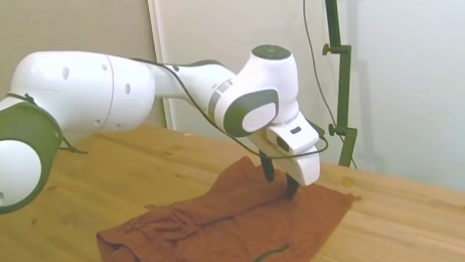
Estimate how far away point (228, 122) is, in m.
0.645
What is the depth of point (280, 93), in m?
0.680
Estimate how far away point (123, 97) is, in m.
0.500
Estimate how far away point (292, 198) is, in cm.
81.6
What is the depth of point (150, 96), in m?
0.530
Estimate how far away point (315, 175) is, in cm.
72.2
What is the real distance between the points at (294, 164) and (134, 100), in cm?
37.5
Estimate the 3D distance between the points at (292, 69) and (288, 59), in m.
0.018
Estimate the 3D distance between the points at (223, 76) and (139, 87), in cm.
22.2
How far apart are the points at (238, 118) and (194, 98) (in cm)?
10.8
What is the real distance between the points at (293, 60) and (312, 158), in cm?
18.2
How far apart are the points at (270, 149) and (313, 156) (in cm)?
10.7
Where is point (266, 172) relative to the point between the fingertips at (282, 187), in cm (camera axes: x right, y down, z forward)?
-3.2, -2.9, 1.7
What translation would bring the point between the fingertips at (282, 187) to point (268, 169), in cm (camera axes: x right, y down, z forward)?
-2.9, -3.8, 0.8
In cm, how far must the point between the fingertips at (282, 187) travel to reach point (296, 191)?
5.4
